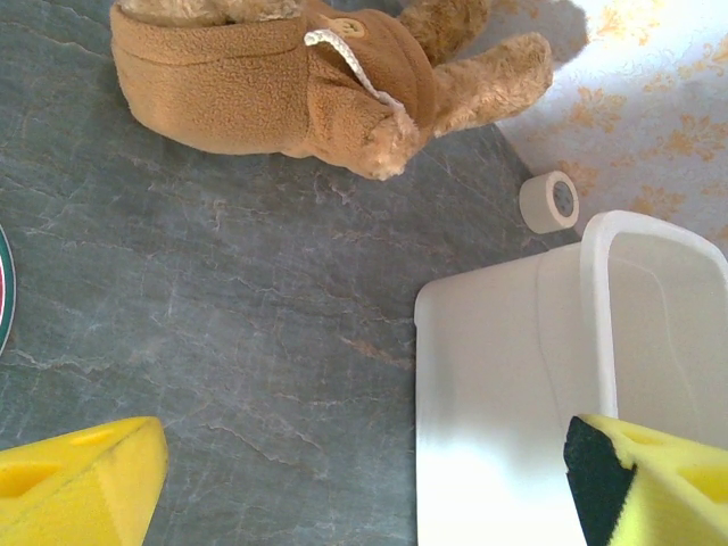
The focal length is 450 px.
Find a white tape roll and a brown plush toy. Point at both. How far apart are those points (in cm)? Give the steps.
White tape roll: pixel (547, 198), depth ≈ 49.0 cm
Brown plush toy: pixel (297, 79), depth ≈ 25.5 cm
Offset in the image plane ≈ 24.5 cm
Depth offset = 49.0 − 25.5 = 23.5 cm
Distance = √(offset in the image plane² + depth offset²) = √(24.5² + 23.5²) = 33.9 cm
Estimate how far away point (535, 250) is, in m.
0.523
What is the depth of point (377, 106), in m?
0.253
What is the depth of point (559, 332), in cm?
27.1
